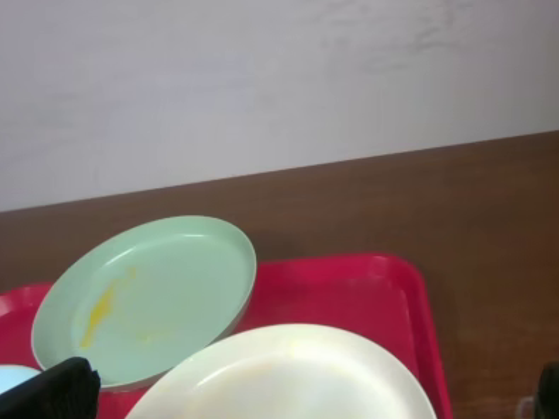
quick one: in the image, would the mint plate at [147, 295] go down or up to get to the white plate at [287, 401]?
down

Assuming the camera doesn't move, which way should the red tray at [409, 314] be pushed sideways so it sits in the horizontal centre of the image?
left

What lateral direction should the gripper take to approach the mint plate at [147, 295]?
left

Reply with right or left: which side of the white plate at [287, 401] is the red tray at [409, 314] on in the image?
right

For the white plate at [287, 401] to reach the red tray at [409, 314], which vertical direction in the image does it need to move?
up

